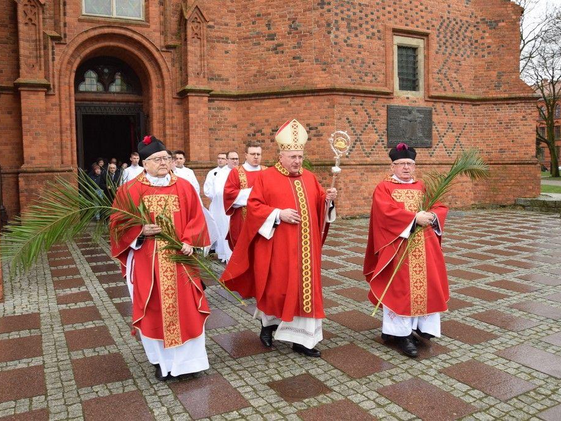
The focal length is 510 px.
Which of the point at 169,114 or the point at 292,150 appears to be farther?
the point at 169,114

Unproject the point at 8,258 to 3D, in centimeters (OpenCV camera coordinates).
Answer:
(-203, 36, 378)

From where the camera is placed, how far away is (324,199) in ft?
16.4

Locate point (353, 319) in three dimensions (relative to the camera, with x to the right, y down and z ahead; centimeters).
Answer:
(82, 123, 571)

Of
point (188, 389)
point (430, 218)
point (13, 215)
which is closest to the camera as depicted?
point (188, 389)

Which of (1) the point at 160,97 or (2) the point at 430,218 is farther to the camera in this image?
(1) the point at 160,97

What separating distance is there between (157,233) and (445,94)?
14.0 metres

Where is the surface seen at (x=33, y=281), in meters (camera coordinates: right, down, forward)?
(-3.75, 1.07, 7.69)

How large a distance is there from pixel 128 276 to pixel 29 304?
2923 mm

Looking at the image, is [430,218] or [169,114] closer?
[430,218]

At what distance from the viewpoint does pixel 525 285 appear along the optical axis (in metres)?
7.06

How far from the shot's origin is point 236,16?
1453 centimetres

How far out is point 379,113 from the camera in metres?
14.8

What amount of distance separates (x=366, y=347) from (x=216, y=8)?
12.1 meters

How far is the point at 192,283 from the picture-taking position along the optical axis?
4212mm

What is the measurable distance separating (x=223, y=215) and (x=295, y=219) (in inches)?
198

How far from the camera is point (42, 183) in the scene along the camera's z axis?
12.8 metres

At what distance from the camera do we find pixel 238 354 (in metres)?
4.71

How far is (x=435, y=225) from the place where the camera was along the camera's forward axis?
4.90 m

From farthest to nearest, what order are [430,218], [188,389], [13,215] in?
[13,215] → [430,218] → [188,389]

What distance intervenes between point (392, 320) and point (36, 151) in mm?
11136

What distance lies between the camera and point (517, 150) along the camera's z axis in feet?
54.8

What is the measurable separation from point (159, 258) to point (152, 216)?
350mm
